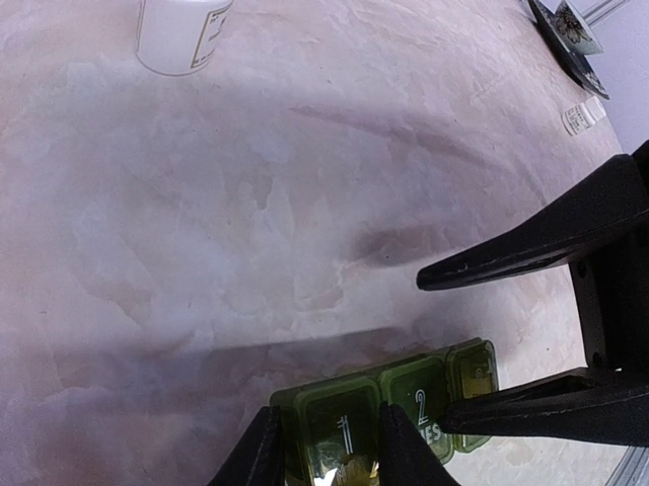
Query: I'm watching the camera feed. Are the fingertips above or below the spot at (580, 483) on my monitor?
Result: above
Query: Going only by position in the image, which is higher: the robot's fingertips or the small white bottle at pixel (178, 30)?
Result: the small white bottle at pixel (178, 30)
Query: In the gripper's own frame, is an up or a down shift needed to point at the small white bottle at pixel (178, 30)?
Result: up
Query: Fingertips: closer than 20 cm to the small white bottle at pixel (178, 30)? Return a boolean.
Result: true
